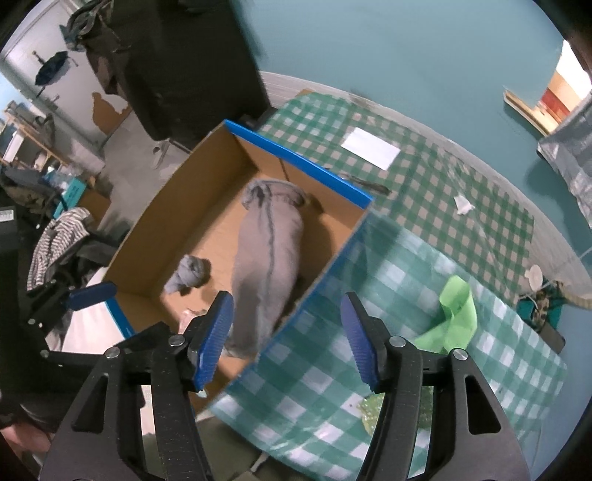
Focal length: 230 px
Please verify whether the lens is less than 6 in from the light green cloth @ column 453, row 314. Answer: no
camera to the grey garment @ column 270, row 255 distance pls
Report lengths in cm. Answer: Estimated at 21.6 cm.
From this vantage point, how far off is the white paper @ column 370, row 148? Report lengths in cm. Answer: 73.3 cm or so.
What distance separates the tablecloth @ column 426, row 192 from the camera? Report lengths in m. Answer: 0.633 m.
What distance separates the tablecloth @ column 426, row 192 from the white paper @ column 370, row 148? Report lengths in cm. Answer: Just about 25.3 cm.
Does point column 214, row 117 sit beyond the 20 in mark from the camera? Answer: yes
